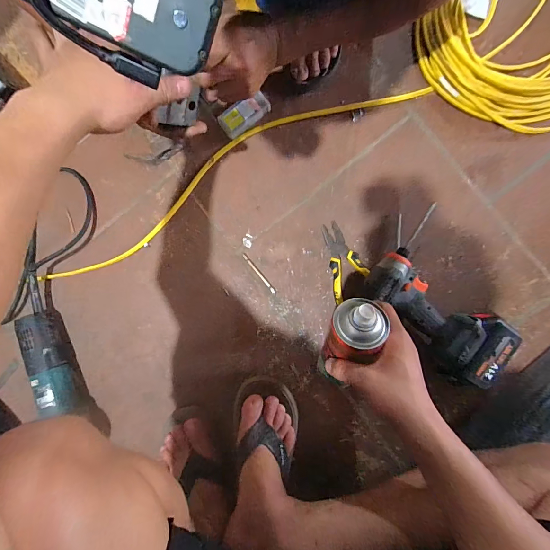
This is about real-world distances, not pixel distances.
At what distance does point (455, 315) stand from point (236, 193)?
425 mm

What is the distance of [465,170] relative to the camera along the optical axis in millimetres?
580

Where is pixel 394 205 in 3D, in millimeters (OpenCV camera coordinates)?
(217, -128, 598)

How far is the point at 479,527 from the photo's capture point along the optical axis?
0.32 metres

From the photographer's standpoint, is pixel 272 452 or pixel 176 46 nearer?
pixel 176 46

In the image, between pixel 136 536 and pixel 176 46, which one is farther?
pixel 136 536

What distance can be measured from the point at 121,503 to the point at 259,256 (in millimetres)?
426

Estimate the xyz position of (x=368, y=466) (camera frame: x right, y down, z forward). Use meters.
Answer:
(0.166, 0.344, 0.582)

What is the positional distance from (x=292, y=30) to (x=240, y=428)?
58.0 centimetres

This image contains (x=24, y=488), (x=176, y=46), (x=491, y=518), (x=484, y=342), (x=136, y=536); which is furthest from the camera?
(x=484, y=342)

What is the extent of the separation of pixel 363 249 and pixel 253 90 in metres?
0.32

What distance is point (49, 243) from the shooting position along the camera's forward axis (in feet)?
2.00

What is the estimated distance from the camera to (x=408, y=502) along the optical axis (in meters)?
0.43

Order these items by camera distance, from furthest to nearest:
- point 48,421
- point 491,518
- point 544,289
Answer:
1. point 544,289
2. point 491,518
3. point 48,421

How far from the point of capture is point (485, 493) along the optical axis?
0.32 meters

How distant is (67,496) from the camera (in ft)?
0.69

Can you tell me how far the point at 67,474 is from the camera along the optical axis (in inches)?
8.57

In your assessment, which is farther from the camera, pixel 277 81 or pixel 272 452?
pixel 277 81

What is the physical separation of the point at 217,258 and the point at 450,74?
0.52 metres

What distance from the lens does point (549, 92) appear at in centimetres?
53.6

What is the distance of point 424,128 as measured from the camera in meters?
0.58

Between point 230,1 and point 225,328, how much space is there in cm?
61.6

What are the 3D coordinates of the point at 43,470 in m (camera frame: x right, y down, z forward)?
(-0.157, 0.132, 0.208)
